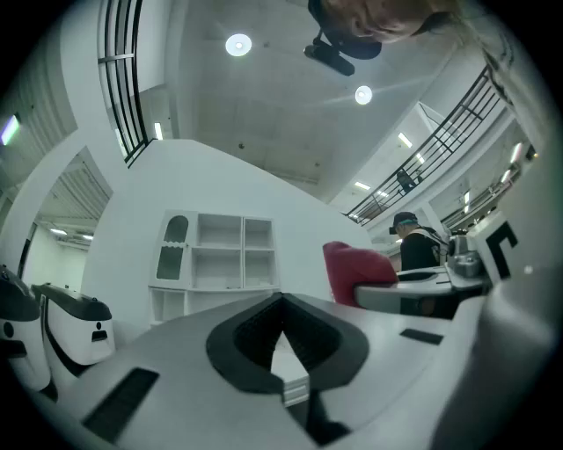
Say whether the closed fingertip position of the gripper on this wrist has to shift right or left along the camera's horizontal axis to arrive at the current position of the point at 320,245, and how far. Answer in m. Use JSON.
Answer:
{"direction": "right", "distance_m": 0.512}

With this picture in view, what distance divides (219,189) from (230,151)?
385.2cm

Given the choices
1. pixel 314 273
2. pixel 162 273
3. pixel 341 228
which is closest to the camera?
pixel 162 273

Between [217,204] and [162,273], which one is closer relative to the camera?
[162,273]

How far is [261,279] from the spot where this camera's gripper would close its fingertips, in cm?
121.8

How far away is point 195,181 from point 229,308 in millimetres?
1983

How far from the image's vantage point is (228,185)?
171.2 cm

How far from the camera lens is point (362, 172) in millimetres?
4526

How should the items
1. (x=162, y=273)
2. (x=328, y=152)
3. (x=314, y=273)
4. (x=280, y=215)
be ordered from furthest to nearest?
(x=328, y=152) → (x=280, y=215) → (x=314, y=273) → (x=162, y=273)

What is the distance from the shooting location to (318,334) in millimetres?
63

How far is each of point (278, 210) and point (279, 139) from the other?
3.721m

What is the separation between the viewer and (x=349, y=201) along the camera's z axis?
5.334m

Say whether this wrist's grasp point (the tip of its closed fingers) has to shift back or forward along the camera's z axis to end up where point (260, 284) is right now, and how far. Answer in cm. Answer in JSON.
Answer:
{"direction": "forward", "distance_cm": 108.8}

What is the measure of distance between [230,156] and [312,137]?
131.86 inches

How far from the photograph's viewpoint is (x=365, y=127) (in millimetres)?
3295

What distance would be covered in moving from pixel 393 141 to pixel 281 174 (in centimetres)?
446.6

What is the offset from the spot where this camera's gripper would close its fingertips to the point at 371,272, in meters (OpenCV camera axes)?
(0.085, -0.006, 0.007)

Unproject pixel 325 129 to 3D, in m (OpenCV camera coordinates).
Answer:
(1.516, -3.253, 3.732)

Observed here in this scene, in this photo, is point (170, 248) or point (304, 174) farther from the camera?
point (304, 174)

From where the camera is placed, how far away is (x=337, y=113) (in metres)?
3.224

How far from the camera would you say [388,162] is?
13.096 ft

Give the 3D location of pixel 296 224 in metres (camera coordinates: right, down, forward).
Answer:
(0.201, -0.027, 1.715)

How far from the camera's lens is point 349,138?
3.765 metres

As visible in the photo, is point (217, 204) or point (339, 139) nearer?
point (217, 204)

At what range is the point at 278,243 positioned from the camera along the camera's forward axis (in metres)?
1.488

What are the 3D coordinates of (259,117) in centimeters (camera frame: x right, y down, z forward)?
(-65.7, -350.3, 351.1)

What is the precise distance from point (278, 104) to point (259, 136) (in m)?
1.254
